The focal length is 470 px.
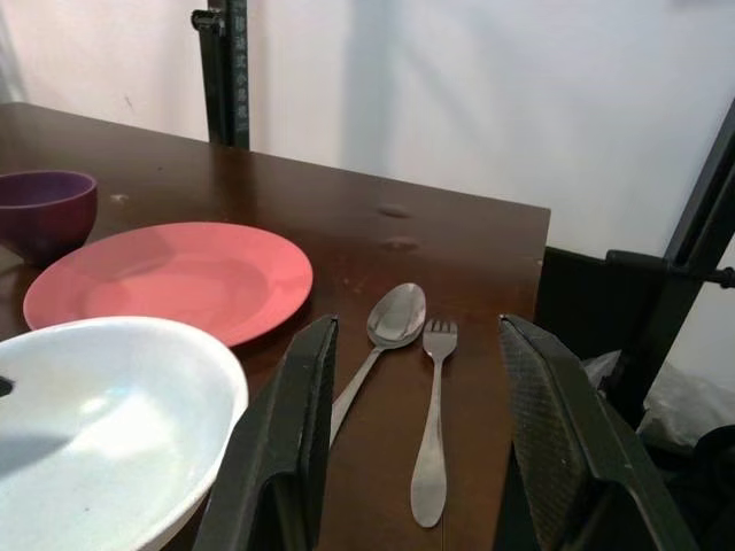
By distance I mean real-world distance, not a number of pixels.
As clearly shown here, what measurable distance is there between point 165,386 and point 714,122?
85.3 centimetres

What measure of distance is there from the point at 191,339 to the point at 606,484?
0.218m

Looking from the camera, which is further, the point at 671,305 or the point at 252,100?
the point at 252,100

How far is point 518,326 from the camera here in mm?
98

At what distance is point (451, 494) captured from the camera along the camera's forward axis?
0.228 meters

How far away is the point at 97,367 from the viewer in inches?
9.72

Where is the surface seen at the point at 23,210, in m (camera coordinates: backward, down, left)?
(-0.361, -0.044, 0.267)

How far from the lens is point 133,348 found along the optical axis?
0.249 metres

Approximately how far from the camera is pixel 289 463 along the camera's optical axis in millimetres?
66

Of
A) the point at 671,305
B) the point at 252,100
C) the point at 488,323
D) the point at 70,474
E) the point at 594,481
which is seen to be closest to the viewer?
the point at 594,481

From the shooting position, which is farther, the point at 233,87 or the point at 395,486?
the point at 233,87

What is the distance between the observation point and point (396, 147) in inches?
36.89

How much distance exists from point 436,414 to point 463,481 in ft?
0.136

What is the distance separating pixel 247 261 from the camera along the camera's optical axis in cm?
41.5

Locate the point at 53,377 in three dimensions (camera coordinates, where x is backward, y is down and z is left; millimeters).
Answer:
(-239, 56, 162)

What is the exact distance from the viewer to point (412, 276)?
41.2 cm

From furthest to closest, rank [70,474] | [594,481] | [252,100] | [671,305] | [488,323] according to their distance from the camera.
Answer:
[252,100]
[671,305]
[488,323]
[70,474]
[594,481]

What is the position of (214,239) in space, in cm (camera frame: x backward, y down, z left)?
(-43.9, -2.7, 14.5)

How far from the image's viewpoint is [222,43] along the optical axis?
0.864m

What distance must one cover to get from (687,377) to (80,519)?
1036 mm

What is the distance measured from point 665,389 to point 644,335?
20.0cm

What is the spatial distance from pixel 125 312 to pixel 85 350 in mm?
97
